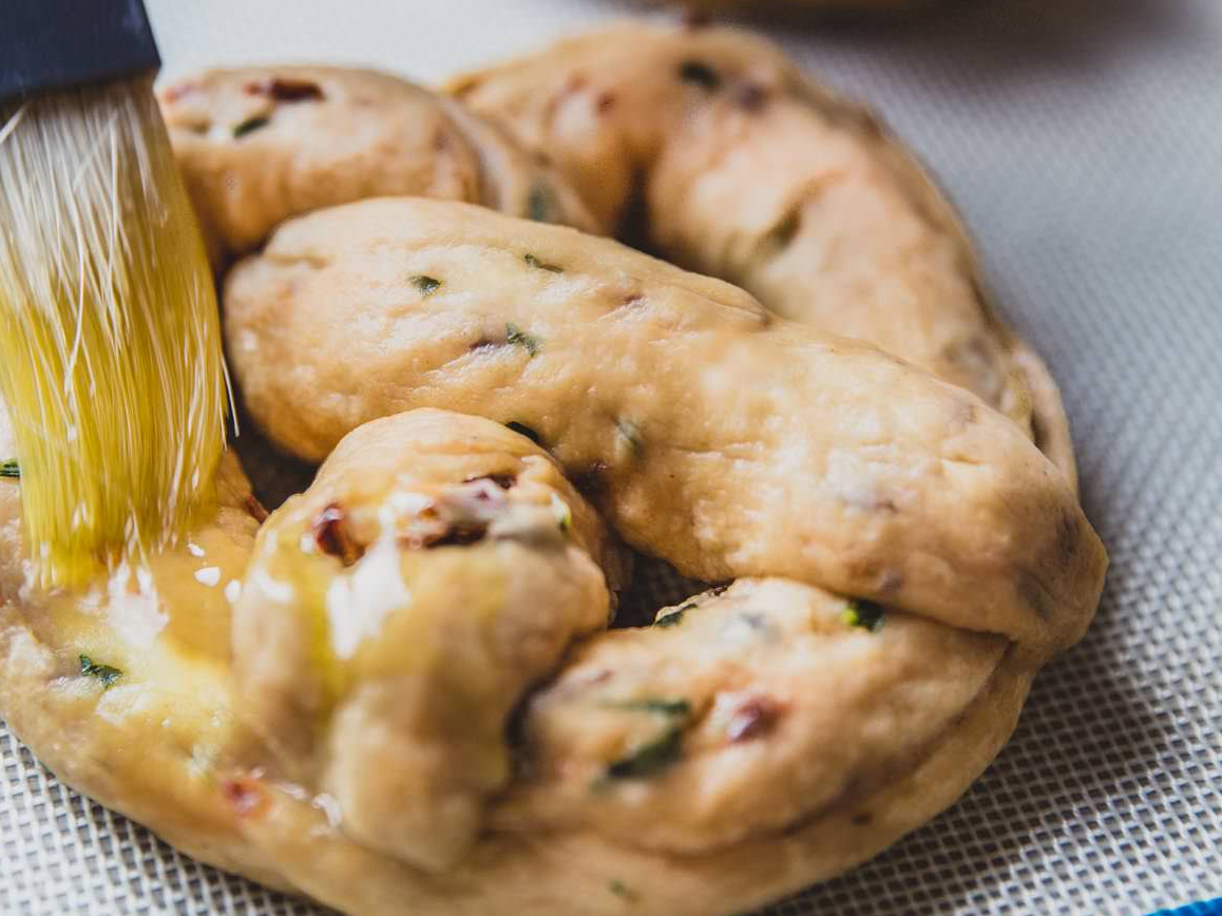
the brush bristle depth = 26.4 cm
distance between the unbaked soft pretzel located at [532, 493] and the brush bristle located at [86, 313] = 4.6 cm
